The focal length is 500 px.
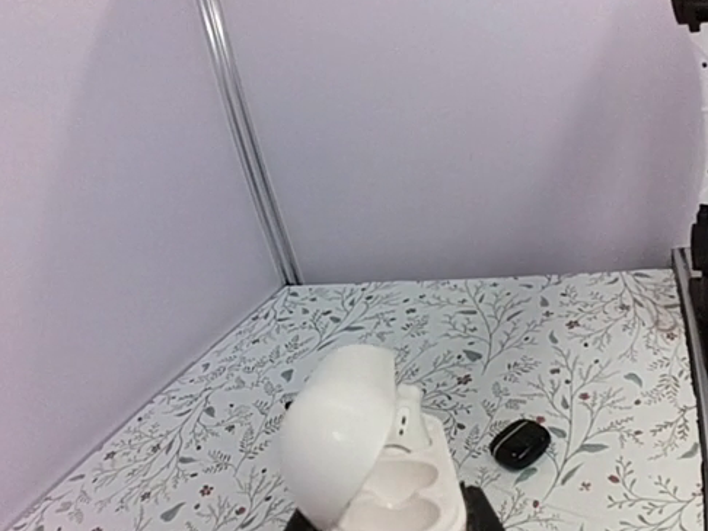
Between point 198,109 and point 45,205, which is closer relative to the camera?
point 45,205

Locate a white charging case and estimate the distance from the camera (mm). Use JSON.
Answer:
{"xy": [382, 496], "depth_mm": 74}

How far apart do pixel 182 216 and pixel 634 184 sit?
727 millimetres

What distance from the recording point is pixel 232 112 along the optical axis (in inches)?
35.98

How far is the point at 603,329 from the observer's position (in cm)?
55.0

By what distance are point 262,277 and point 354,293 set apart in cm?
21.9

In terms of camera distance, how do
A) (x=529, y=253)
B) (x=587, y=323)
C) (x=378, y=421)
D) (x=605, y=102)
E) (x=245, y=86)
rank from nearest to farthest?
1. (x=378, y=421)
2. (x=587, y=323)
3. (x=605, y=102)
4. (x=529, y=253)
5. (x=245, y=86)

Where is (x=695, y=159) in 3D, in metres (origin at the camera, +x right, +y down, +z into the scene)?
(0.491, -0.154, 0.588)

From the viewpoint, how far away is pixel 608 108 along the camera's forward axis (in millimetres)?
625

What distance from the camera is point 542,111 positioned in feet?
2.212

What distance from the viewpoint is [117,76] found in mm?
694

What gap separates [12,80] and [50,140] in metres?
0.104

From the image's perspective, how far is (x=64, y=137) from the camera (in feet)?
2.035

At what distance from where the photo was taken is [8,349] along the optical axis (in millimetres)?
535

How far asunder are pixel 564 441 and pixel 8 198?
0.710 metres

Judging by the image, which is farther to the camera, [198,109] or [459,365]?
[198,109]

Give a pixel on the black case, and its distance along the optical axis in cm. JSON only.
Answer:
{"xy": [520, 442], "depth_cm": 40.5}

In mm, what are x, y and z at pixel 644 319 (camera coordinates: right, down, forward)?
(356, 68, 538)

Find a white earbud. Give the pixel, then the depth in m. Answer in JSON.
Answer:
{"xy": [418, 424], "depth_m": 0.094}

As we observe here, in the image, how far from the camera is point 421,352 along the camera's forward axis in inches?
24.82
